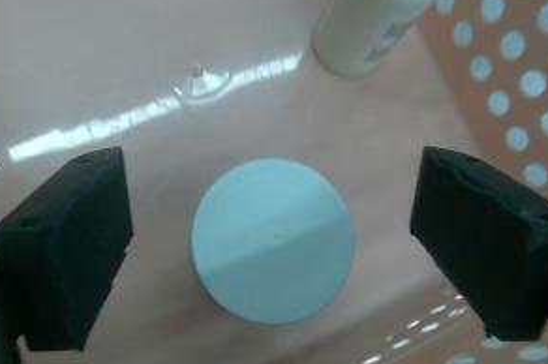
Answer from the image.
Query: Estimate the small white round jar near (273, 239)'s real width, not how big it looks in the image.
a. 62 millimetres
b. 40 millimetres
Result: b. 40 millimetres
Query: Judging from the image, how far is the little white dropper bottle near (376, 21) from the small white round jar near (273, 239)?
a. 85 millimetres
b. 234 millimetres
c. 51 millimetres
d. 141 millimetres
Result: a. 85 millimetres
